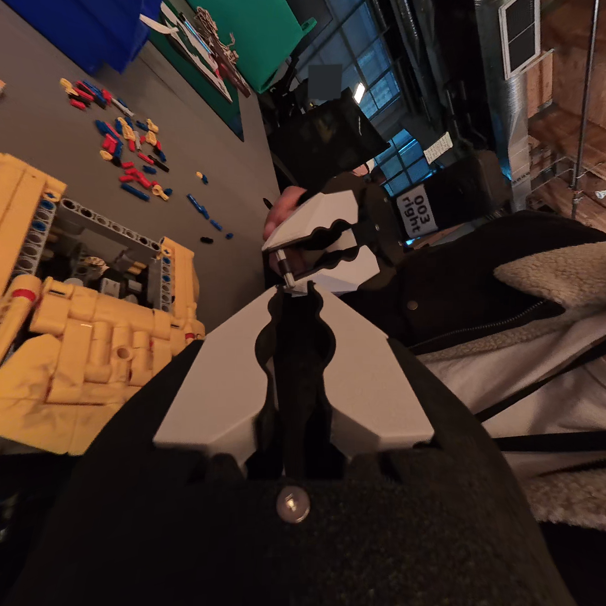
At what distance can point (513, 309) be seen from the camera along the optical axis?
31.8 centimetres

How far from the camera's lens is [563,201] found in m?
4.087

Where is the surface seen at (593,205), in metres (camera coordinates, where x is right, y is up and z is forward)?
(3.900, 1.306, 3.820)

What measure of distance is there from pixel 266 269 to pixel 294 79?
5.985m

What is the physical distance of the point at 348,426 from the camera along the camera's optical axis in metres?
0.067

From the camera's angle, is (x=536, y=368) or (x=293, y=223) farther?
(x=536, y=368)

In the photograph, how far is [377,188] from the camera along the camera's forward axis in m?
0.245

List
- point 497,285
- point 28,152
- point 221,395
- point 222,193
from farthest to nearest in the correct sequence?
1. point 222,193
2. point 497,285
3. point 28,152
4. point 221,395

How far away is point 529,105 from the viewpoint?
12.487 ft

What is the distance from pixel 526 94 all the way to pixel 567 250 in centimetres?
448.3

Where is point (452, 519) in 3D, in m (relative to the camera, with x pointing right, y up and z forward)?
(0.026, -0.038, 0.047)

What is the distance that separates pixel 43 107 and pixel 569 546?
0.522 meters

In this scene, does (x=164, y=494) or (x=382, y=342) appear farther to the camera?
(x=382, y=342)

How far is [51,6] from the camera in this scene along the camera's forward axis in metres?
0.257

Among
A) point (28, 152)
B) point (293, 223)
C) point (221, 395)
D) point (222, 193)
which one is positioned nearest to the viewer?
point (221, 395)

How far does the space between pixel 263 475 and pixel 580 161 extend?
5.029 metres

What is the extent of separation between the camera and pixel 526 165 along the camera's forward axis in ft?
13.513

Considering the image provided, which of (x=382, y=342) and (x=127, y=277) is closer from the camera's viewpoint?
(x=382, y=342)

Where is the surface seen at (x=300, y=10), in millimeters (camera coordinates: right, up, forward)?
(-49, 5066, 4975)

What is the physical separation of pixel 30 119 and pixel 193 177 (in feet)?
0.568

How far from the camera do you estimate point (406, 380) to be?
7.9 cm

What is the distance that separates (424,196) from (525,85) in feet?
14.971

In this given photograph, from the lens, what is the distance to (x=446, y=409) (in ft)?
0.234
